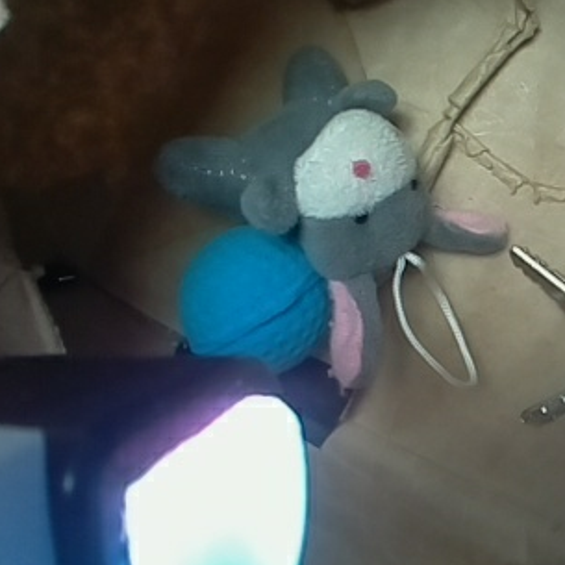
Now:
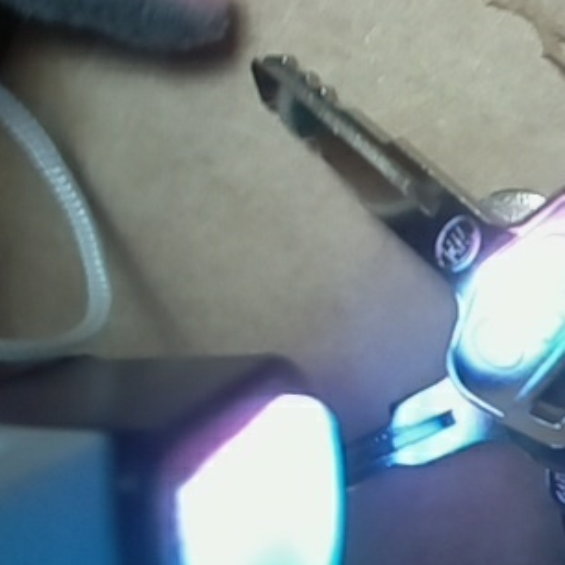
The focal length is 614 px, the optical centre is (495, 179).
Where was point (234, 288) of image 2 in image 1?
[508, 337]
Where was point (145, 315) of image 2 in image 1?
[473, 350]
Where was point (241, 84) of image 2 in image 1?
[505, 257]
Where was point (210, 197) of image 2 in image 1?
[496, 302]
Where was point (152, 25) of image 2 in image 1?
[480, 245]
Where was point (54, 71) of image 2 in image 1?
[428, 256]
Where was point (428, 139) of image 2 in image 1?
out of view
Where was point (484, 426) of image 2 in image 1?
out of view
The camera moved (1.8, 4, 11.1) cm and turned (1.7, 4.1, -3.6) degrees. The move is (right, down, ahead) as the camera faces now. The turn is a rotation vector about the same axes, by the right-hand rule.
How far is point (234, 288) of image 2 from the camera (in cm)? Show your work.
Same point in image 1: (508, 337)
Lens distortion: small
Corrected for the turn = (508, 337) rotated by (-1.7, -4.1, 3.6) degrees = (453, 356)
Shift in x = 453 − 234 = 219 px
Pixels from centre = 453 − 495 = -42 px
Depth = (focal length × move right − pixels from centre × move ahead) / shift = (614 × 1.8 − (-42) × 11.1) / 219 = (1105.2 − (-466.2)) / 219 = 1571.4 / 219 = 7.2 cm
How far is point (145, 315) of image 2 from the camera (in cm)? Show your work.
Same point in image 1: (473, 350)
Lens distortion: too large to triangulate
Depth by eye ≈ 7.1 cm
